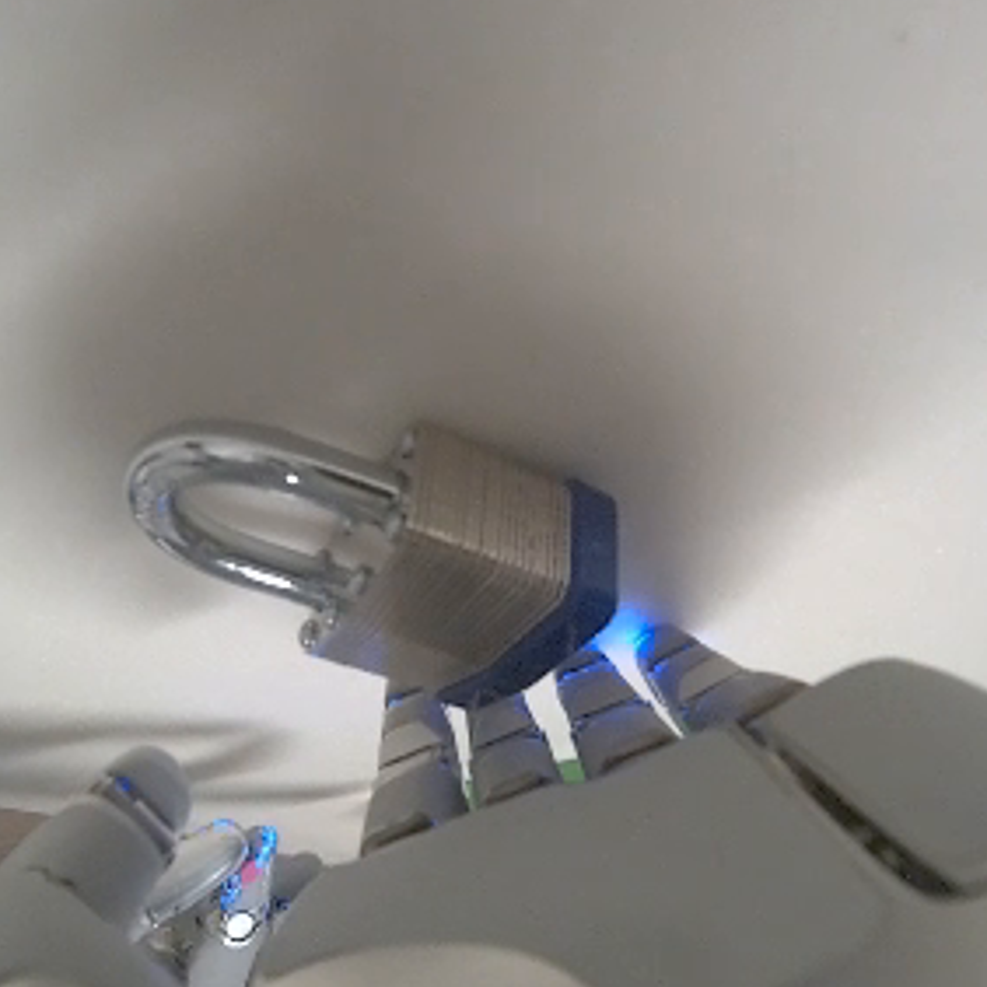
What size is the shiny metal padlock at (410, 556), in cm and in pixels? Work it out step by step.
Physical span ≈ 7.0 cm
Edge pixels: (138, 454), (603, 628)
Apparent span = √((603 - 138)² + (628 - 454)²) = 496 px
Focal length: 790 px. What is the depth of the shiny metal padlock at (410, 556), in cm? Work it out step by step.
Distance from the camera = focal length · physical span / apparent span = 790 · 7.0 / 496 = 11.1 cm
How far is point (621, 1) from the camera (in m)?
0.065
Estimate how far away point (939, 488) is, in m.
0.131
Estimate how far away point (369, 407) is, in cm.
10.9
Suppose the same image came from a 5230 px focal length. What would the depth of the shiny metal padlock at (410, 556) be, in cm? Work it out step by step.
Distance from the camera = focal length · physical span / apparent span = 5230 · 7.0 / 496 = 73.8 cm
